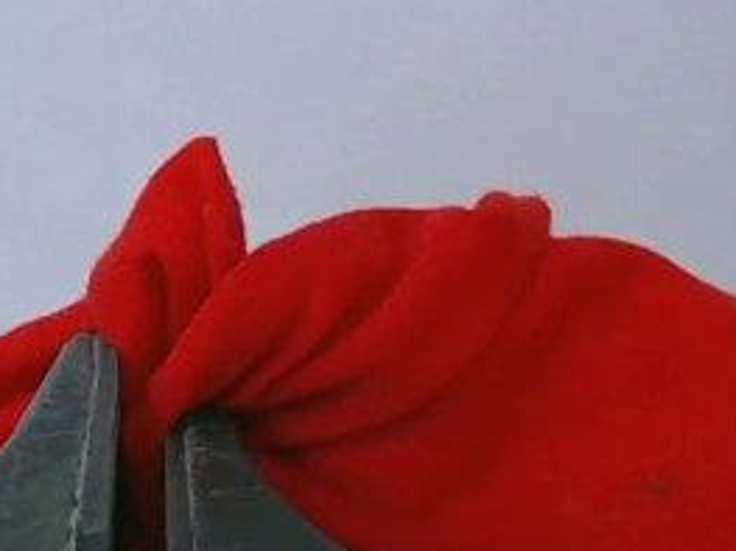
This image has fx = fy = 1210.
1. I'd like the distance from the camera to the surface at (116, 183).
The surface at (116, 183) appears at a camera distance of 56.0 centimetres.
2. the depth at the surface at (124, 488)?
Seen from the camera, the surface at (124, 488) lies at a depth of 11.4 centimetres.
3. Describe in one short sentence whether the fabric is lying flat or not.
The fabric is bunched up and wrinkled near the gripper.
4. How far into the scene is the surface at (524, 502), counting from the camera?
In camera coordinates, the surface at (524, 502) has a depth of 13.5 centimetres.
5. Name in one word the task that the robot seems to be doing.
Grasping
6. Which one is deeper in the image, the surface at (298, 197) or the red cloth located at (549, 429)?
Comparing the red cloth located at (549, 429) with the surface at (298, 197), the object at greater depth is the surface at (298, 197).
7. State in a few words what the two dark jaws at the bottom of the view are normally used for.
Gripping and holding objects
